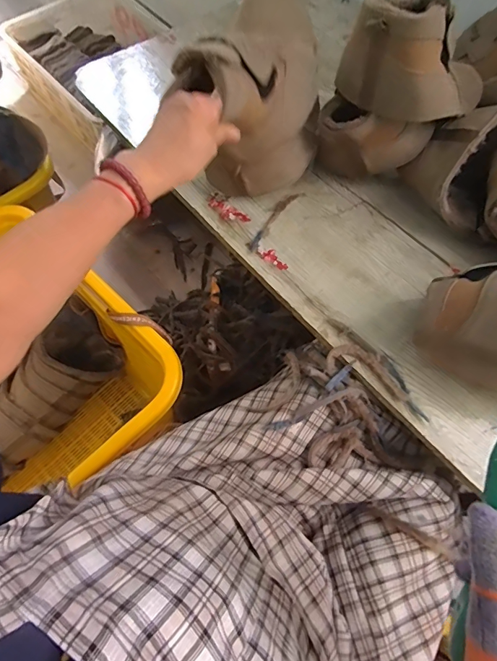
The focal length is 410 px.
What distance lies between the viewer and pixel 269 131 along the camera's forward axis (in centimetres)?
44.8

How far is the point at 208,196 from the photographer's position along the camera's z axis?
23.85 inches

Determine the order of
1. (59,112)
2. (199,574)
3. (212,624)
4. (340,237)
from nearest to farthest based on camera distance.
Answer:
(212,624)
(199,574)
(340,237)
(59,112)

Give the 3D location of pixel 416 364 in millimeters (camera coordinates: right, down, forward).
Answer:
(210, 43, 510)

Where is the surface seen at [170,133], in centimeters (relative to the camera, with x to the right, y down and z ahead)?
(-7.2, -18.3, 37.3)

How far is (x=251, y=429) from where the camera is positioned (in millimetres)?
470

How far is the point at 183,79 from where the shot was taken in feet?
1.403

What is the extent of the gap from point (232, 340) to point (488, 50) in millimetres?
660

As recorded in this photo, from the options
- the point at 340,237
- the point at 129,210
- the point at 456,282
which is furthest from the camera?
the point at 340,237

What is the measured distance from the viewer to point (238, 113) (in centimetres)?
41.1

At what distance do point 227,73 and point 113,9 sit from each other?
150.6cm

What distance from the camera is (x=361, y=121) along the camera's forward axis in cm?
50.9

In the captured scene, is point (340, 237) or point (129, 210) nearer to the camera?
point (129, 210)

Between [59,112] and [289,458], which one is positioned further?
[59,112]

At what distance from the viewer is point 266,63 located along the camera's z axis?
419 millimetres

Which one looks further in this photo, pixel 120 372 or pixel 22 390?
pixel 120 372

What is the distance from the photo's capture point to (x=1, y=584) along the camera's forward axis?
18.4 cm

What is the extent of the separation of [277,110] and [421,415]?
0.382 metres

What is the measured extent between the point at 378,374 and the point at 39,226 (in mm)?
394

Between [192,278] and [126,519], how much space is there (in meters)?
0.923

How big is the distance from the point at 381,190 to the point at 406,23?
0.767 ft

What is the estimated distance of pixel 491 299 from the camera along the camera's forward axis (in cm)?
41.8

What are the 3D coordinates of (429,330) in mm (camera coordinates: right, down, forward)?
(205, -1, 461)
